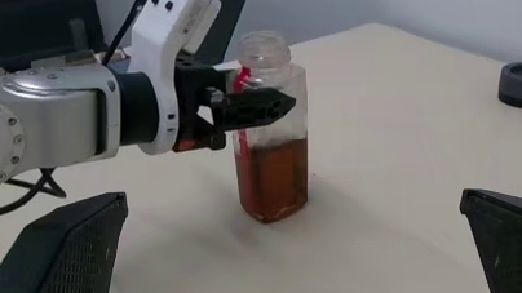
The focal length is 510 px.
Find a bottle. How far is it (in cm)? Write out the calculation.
Location: (271, 152)
Edge pixels: (270, 31), (270, 222)
Size in pixels = 222 − 31 = 191 px
Actual size ≈ 15.4 cm
Distance from the camera = focal length × actual size / size in pixels = 510 × 15.4 / 191 = 41.1 cm
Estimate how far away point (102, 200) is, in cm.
9.6
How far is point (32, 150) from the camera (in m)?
0.280
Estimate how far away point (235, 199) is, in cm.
45.7
